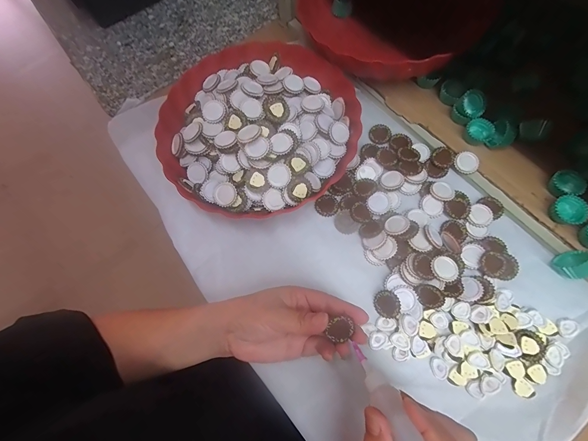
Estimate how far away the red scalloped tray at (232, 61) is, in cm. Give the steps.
Edge pixels: (154, 129), (362, 129)
True size: about 25.8 cm
Apparent size = 362 - 154 = 208 px
Focal length: about 290 px
Distance from the camera = focal length * true size / apparent size = 290 * 25.8 / 208 = 36.0 cm
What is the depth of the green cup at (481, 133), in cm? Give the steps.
Edge pixels: (463, 131), (495, 131)
True size: about 3.9 cm
Apparent size = 495 - 463 = 32 px
Distance from the camera = focal length * true size / apparent size = 290 * 3.9 / 32 = 35.3 cm
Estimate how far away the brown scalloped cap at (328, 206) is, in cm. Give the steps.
Edge pixels: (314, 205), (338, 205)
True size: about 2.9 cm
Apparent size = 338 - 314 = 24 px
Distance from the camera = focal length * true size / apparent size = 290 * 2.9 / 24 = 35.0 cm
